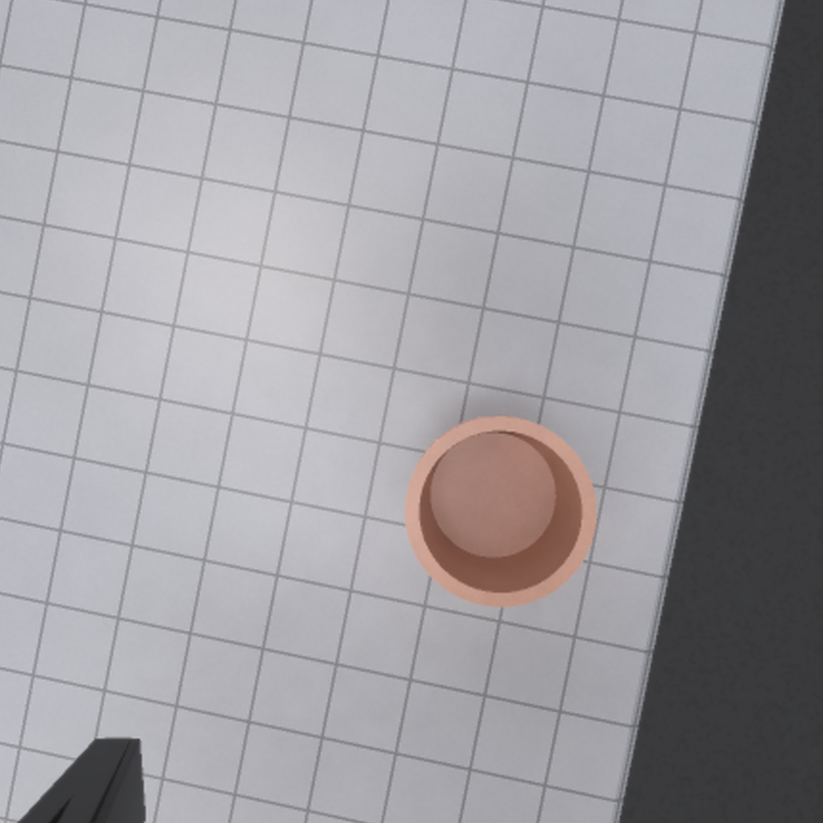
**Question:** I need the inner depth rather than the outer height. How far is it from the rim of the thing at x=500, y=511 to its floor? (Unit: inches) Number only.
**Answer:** 1.2

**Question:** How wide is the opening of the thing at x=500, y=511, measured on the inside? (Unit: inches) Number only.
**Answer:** 1.1

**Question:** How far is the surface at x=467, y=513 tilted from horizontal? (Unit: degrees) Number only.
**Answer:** 0

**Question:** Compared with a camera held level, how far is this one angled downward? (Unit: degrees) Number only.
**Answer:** 88

